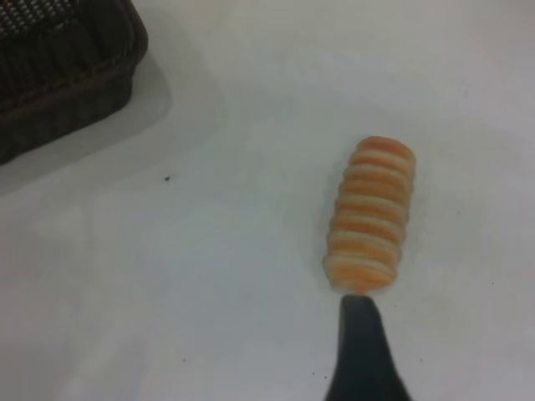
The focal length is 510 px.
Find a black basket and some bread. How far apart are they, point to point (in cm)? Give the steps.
Black basket: at (71, 53), depth ≈ 54.8 cm
Bread: at (366, 234), depth ≈ 42.0 cm
Gap in the image plane ≈ 34.4 cm
Depth gap = 54.8 - 42.0 = 12.8 cm
Total distance = √(gap in the image plane² + depth gap²) = √(34.4² + 12.8²) = 36.7 cm
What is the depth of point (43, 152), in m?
0.52
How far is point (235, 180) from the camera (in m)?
0.49
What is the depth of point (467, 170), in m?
0.49
